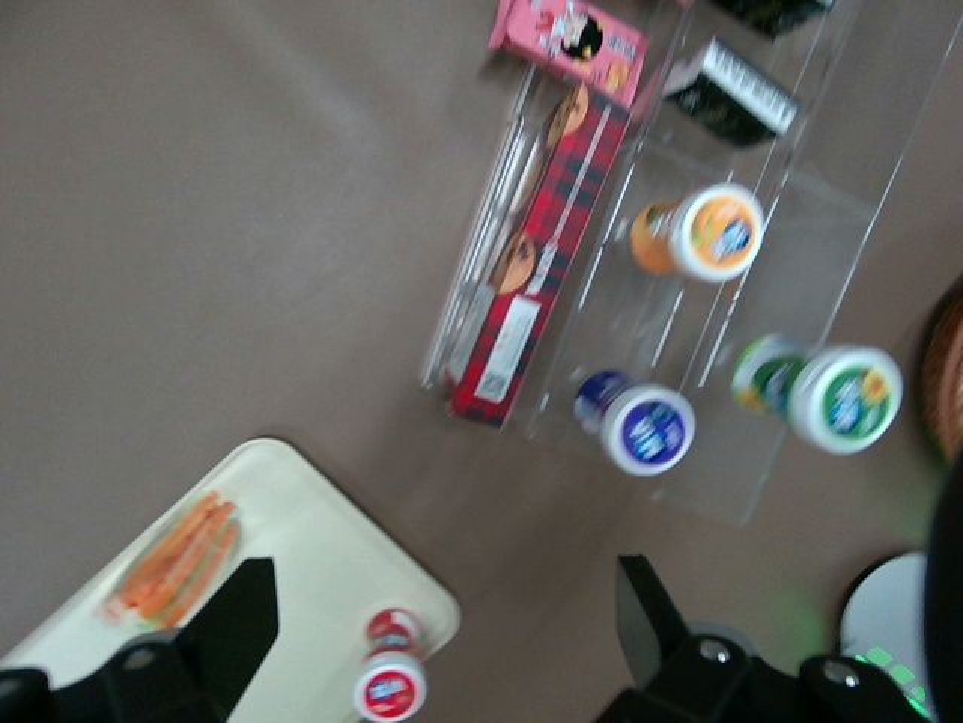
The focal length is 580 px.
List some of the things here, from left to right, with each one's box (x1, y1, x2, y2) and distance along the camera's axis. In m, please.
1. red white bottle: [354, 609, 427, 723]; 0.467 m
2. clear plastic organizer: [423, 0, 961, 524]; 0.522 m
3. red plaid cookie box: [445, 86, 629, 426]; 0.399 m
4. pink snack box: [489, 0, 647, 108]; 0.416 m
5. purple bottle with white cap: [575, 371, 695, 476]; 0.362 m
6. orange bottle with white cap: [630, 184, 766, 283]; 0.347 m
7. black box: [664, 39, 799, 146]; 0.361 m

